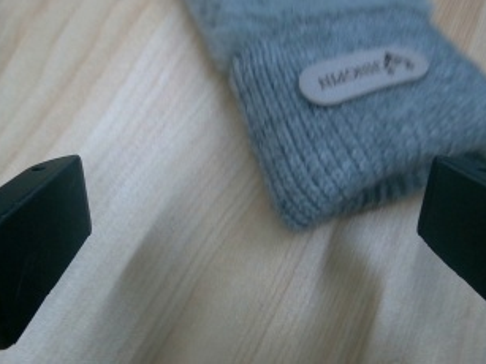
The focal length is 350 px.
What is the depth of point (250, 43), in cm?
11.6
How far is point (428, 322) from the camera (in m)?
0.107
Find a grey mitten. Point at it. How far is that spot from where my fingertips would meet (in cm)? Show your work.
Where the fingertips would meet: pixel (260, 180), depth: about 11.2 cm
Grey mitten: pixel (366, 98), depth: about 9.7 cm
Forward = object depth - fingertip depth = 9.7 - 11.2 = -1.5 cm
Right of the fingertips: about 2.9 cm
Down from the fingertips: about -2.3 cm
Straight-line distance = sqrt(forward^2 + right^2 + down^2) = sqrt((-1.5)^2 + 2.9^2 + (-2.3)^2) = 4.0 cm
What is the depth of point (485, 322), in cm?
10.7
